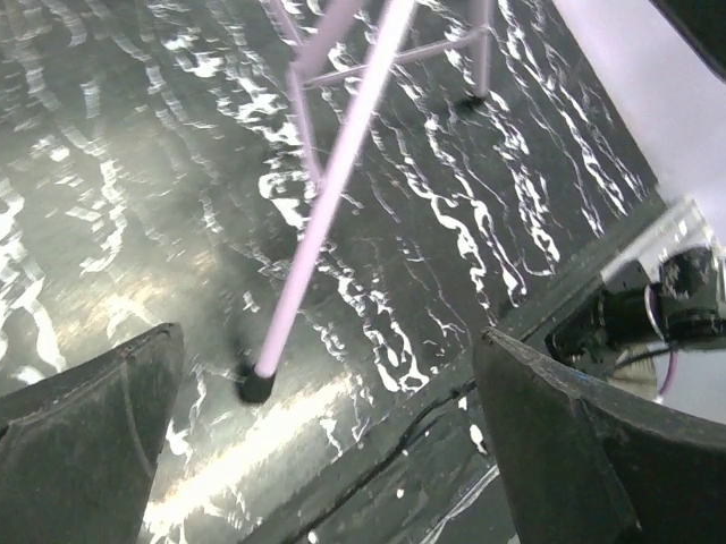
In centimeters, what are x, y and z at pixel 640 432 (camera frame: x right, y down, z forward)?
(4.0, 2.3, 7.2)

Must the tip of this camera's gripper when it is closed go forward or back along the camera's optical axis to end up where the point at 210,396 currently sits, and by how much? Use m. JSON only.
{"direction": "forward", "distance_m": 0.177}

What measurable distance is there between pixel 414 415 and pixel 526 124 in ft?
1.204

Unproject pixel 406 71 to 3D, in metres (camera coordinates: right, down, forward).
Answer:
(0.044, -0.203, 0.501)

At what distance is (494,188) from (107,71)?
0.371 meters

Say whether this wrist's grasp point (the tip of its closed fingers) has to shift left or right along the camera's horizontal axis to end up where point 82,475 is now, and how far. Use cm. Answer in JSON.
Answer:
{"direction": "left", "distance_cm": 4.1}

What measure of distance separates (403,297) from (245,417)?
168mm

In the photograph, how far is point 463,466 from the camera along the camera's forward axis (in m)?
0.414

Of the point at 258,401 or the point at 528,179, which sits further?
the point at 528,179

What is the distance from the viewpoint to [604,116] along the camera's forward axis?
667mm

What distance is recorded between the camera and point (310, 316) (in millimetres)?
378

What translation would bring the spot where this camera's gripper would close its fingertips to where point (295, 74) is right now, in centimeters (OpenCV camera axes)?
(-3.0, -14.0, 14.8)

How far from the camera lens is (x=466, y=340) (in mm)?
449

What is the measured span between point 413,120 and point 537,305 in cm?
22.4

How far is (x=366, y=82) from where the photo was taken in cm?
24.7

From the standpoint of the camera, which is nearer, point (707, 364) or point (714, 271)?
point (714, 271)

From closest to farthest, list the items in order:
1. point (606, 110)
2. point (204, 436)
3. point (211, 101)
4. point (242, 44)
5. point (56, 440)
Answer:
1. point (56, 440)
2. point (204, 436)
3. point (211, 101)
4. point (242, 44)
5. point (606, 110)

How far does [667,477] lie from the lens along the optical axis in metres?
0.065

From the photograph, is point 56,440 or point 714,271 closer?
point 56,440

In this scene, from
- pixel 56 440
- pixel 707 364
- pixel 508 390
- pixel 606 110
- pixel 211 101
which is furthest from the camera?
pixel 606 110

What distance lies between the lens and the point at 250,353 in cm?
34.6

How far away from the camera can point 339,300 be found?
15.53 inches

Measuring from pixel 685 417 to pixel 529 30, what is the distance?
2.159 feet

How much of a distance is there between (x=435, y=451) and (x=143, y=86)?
36.6 cm

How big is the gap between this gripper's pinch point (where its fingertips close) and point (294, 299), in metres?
0.152

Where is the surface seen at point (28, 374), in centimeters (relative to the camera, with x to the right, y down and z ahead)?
(-19.8, 6.1, 27.6)

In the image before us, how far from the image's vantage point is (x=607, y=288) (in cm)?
56.5
